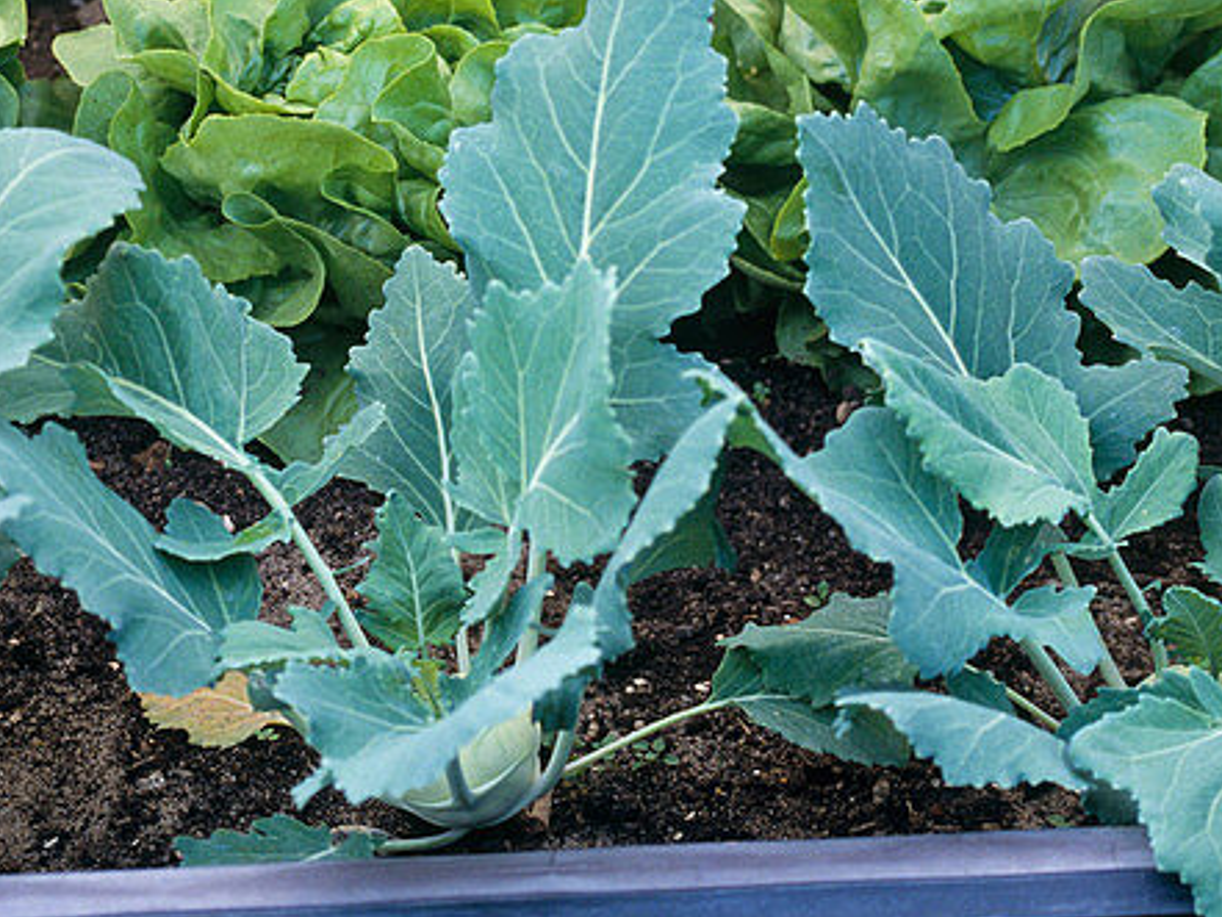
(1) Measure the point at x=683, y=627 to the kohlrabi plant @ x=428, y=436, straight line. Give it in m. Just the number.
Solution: 0.18
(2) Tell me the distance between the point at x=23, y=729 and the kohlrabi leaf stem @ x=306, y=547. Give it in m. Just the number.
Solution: 0.19
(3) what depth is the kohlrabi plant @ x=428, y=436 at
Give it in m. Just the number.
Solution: 1.44
